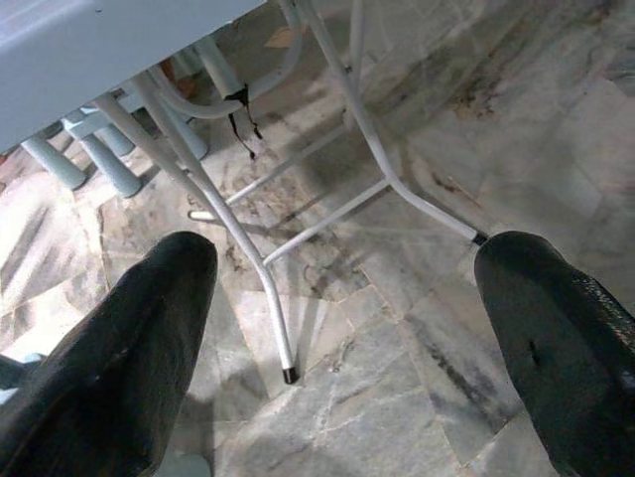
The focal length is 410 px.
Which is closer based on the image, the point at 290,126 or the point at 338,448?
the point at 338,448

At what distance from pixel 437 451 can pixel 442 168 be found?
0.648m

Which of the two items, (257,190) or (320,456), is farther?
(257,190)

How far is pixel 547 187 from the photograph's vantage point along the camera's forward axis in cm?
91.2

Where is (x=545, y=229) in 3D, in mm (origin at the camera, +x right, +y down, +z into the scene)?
(480, -19, 866)

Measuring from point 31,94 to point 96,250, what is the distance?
115.1 cm

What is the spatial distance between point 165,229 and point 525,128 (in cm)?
101.8

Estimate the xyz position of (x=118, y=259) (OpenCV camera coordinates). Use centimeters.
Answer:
(-59.0, 6.4, 117.0)

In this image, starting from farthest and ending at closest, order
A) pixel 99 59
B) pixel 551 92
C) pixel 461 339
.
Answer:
pixel 551 92
pixel 461 339
pixel 99 59

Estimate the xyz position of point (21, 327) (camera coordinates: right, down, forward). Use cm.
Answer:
(-85.7, 25.6, 114.6)

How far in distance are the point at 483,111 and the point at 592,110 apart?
250 millimetres

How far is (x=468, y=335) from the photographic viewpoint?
0.781 m

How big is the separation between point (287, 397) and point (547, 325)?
0.816 meters

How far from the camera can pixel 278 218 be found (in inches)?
42.47

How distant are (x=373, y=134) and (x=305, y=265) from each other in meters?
0.349

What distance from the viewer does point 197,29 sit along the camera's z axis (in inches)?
8.95

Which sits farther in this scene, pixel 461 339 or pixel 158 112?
pixel 461 339

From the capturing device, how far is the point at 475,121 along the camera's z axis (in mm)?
1078

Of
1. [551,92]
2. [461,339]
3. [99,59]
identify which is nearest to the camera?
[99,59]

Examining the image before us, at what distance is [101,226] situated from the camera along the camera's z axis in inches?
50.30

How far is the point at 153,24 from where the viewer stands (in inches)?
8.31

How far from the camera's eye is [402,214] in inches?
38.32

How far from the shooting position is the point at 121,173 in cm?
131.0
